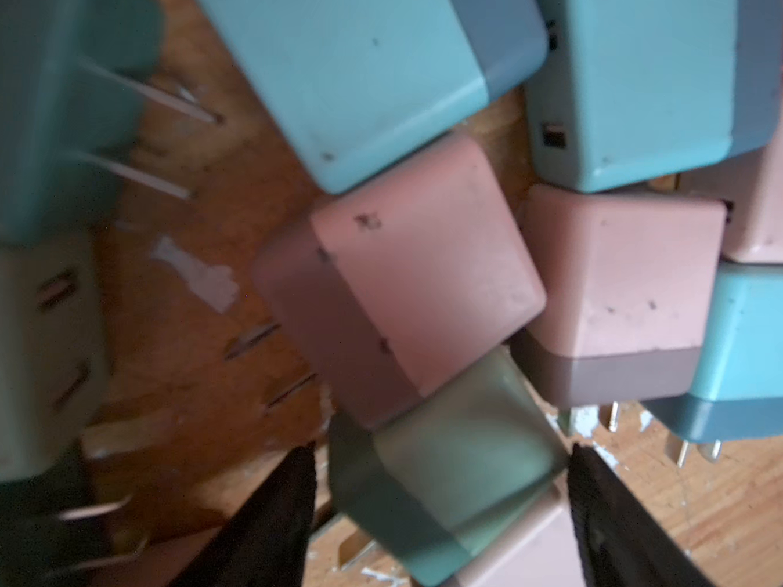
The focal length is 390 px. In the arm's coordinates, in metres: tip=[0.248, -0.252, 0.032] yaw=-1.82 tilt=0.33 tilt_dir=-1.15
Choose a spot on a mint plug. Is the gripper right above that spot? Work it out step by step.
Mint plug: at (464, 431)
Going straight down, the gripper lands at: (437, 464)
Gap right in the image ≈ 0.003 m
Gap up in the image ≈ 0.018 m
Image right, in the arm's axes = (cos(yaw), sin(yaw)) = (cos(-1.82), sin(-1.82)) = (-0.247, -0.969)
Image up, in the arm's axes = (-sin(yaw), cos(yaw)) = (0.969, -0.247)
Move = gap right × image right + gap up × image up = 0.003 × (-0.247, -0.969) + 0.018 × (0.969, -0.247) = (0.017, -0.007) m
Target = tip + move = (0.248, -0.252) + (0.017, -0.007) = (0.265, -0.259) m
Distance to move = √(0.017² + (-0.007)²) = 0.018 m
Lined up (within 0.02 m)? 0.018 < 0.02, so yes
